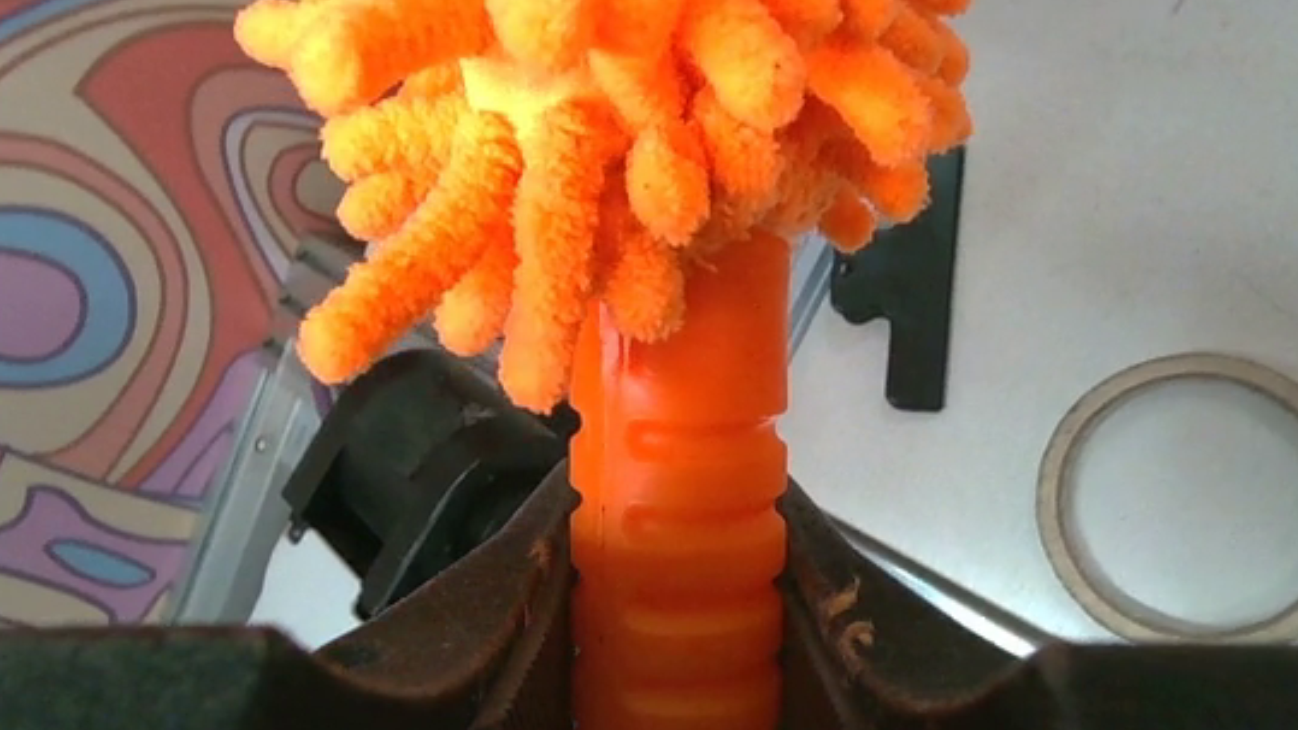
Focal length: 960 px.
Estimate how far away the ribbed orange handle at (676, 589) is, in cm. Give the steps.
True size ~ 2.2 cm
Opposite edges: (577, 589), (777, 591)
Size in the image = sqrt((777 - 577)**2 + (591 - 589)**2) = 200 px
Depth = focal length * true size / size in the image = 960 * 2.2 / 200 = 10.6 cm
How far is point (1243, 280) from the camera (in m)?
0.298
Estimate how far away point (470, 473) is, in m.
0.281
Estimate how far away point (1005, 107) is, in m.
0.351
